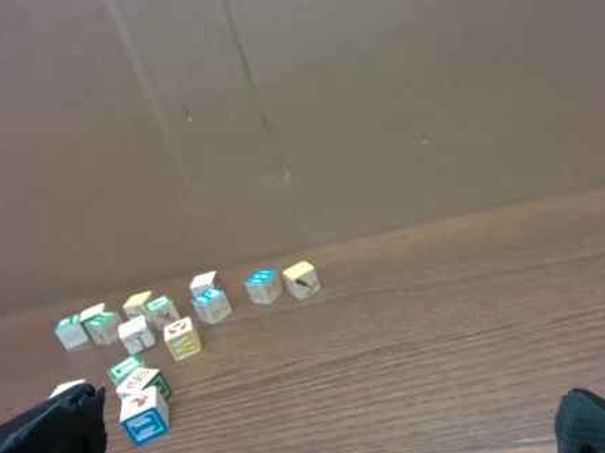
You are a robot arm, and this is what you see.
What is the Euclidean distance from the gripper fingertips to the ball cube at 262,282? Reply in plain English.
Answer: About 44.2 centimetres straight-line.
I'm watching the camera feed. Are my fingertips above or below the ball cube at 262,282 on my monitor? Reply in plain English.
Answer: In the 2D image, the fingertips are below the ball cube at 262,282.
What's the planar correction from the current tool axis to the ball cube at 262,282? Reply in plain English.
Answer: The gripper should go 9.8 centimetres to the left and 18.7 centimetres down.
